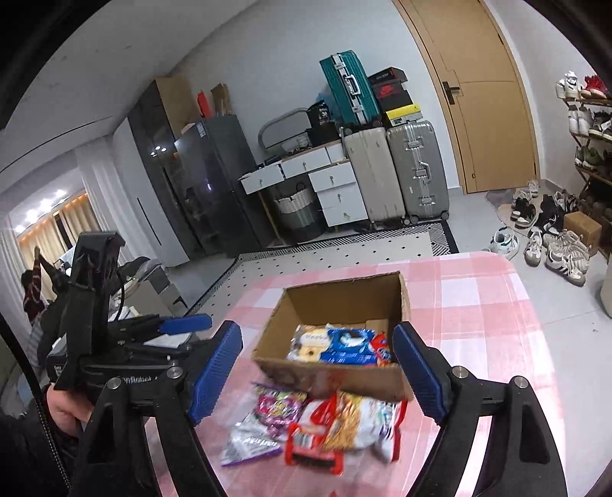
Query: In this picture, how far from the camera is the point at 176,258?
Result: 11.1 feet.
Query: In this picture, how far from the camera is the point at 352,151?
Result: 6.1 feet.
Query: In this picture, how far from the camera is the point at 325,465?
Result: 0.7 feet.
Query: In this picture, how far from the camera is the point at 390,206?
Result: 6.6 feet.
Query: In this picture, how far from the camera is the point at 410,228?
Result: 6.4 feet.
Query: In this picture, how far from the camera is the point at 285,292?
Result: 1.5 feet.
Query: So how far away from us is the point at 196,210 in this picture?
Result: 8.7 feet.
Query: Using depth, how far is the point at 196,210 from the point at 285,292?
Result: 9.0 feet.
